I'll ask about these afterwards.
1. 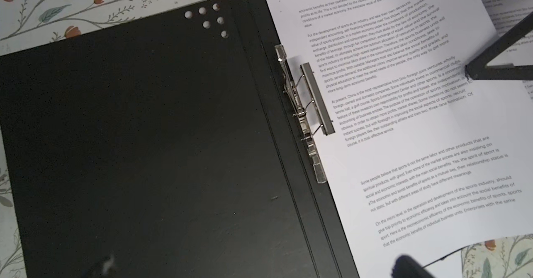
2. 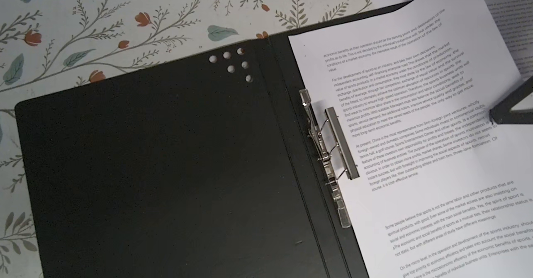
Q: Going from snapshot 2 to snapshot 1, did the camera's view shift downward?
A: Yes
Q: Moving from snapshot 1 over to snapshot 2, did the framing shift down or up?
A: Up
